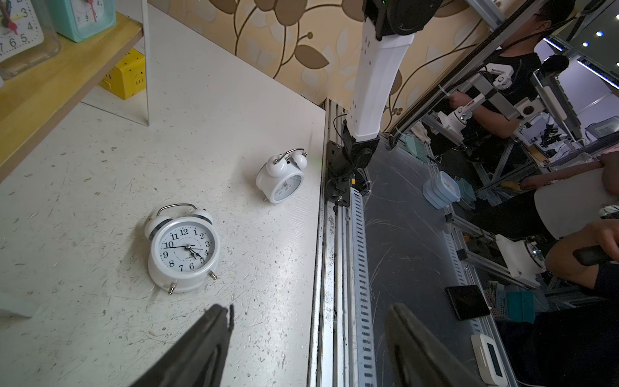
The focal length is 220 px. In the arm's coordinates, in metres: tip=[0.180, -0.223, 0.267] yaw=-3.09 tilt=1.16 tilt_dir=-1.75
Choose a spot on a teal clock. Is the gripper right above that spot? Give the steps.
Teal clock: at (80, 18)
Where the gripper would land: (216, 347)
Error right in the picture ≈ -0.208 m
Error up in the picture ≈ 0.235 m
Picture right, in the arm's axes = (cos(yaw), sin(yaw)) = (cos(-3.09), sin(-3.09)) = (-0.999, -0.052)
Picture up, in the arm's axes = (-sin(yaw), cos(yaw)) = (0.052, -0.999)
Move = error right · picture right + error up · picture up = -0.208 · (-0.999, -0.052) + 0.235 · (0.052, -0.999) = (0.220, -0.224) m
Target = tip + move = (0.180, -0.223) + (0.220, -0.224) = (0.400, -0.447) m
Length of the move = √(0.220² + (-0.224)²) = 0.314 m
Lined up (within 0.02 m)? 0.314 ≥ 0.02, so no
